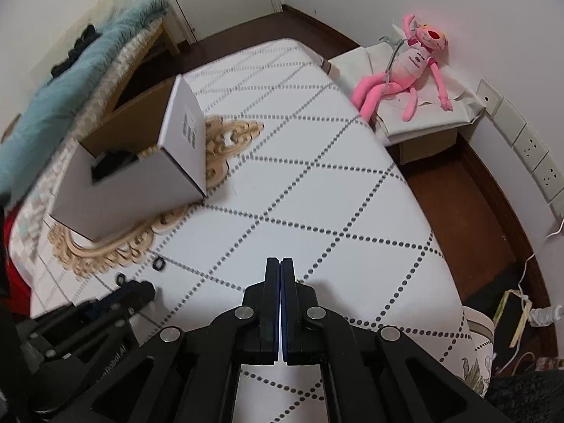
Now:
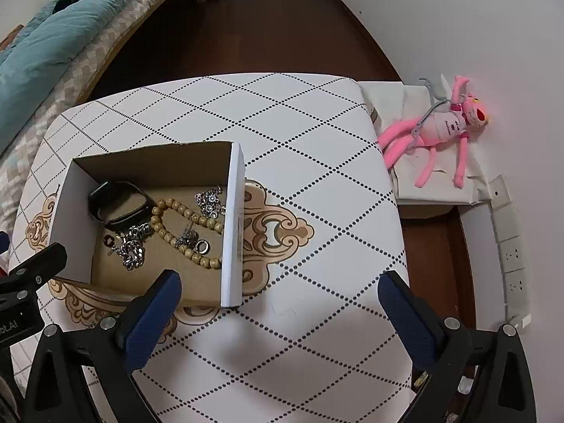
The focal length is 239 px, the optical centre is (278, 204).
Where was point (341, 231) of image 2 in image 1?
[288, 118]
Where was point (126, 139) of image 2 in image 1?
hidden
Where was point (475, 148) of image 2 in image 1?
[449, 70]
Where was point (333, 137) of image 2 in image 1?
[273, 71]
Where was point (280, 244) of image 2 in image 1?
[236, 143]
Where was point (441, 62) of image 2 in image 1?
[389, 15]
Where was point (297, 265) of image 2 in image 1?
[252, 150]
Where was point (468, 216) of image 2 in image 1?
[475, 138]
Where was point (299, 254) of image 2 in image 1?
[253, 143]
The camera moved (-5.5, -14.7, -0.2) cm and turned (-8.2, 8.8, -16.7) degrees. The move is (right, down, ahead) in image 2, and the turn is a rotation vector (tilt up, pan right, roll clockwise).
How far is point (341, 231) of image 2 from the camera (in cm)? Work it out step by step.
Match in image 1: (288, 118)
Lens distortion: small
Without the rotation = (288, 118) rotated by (8.2, -8.8, 16.7) degrees = (282, 79)
Disparity in y = 79 - 231 = -152 px
Pixels from centre = 79 - 204 = -125 px
Depth = (focal length * move down - pixels from centre * move ahead) / disparity = (239 * (-14.7) - (-125) * (-0.2)) / (-152) = (-3513.3 - 25) / (-152) = -3538.3 / (-152) = 23.3 cm
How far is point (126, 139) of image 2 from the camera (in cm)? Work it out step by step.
Match in image 1: hidden, so can't triangulate
Depth by eye ≈ 26.2 cm
